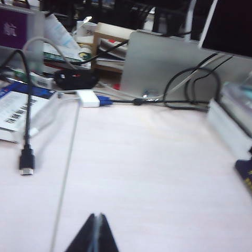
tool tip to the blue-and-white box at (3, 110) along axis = 31.1 centimeters.
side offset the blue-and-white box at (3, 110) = 19.7 centimeters left.
